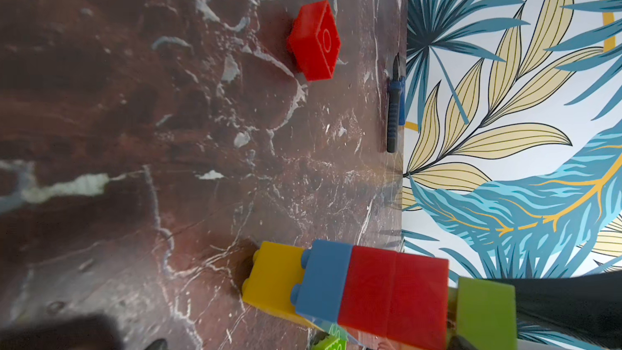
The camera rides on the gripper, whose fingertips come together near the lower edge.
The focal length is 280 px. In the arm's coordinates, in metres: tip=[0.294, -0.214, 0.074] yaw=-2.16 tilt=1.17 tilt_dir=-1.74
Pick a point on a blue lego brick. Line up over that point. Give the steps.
Blue lego brick: at (315, 297)
Where the gripper would land: (184, 311)
Offset right in the image ≈ 0.021 m
Offset up in the image ≈ 0.007 m
Image right, in the arm's axes = (cos(yaw), sin(yaw)) = (cos(-2.16), sin(-2.16)) = (-0.556, -0.831)
Image up, in the arm's axes = (-sin(yaw), cos(yaw)) = (0.831, -0.556)
Move = offset right * image right + offset up * image up = 0.021 * (-0.556, -0.831) + 0.007 * (0.831, -0.556) = (-0.006, -0.021) m
Target = tip + move = (0.294, -0.214) + (-0.006, -0.021) = (0.288, -0.235) m
Length of the move = sqrt((-0.006)^2 + (-0.021)^2) = 0.022 m
Lined up to begin with (within 0.02 m)? 0.022 >= 0.02, so no
